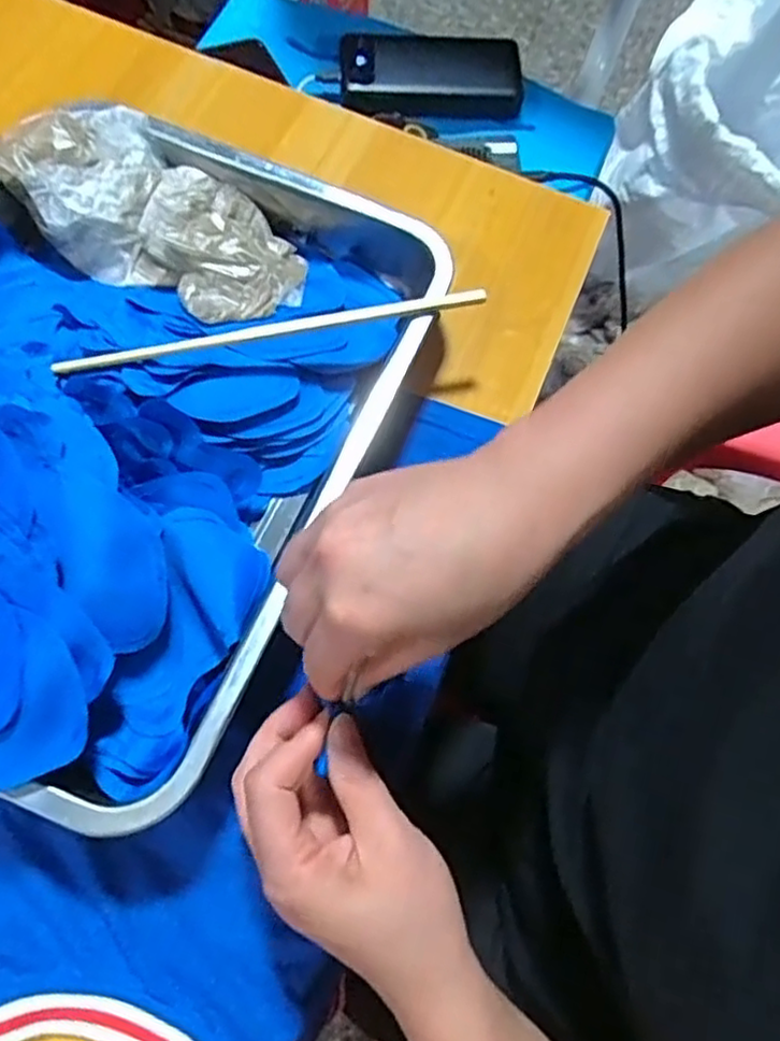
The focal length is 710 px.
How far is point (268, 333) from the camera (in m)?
0.37
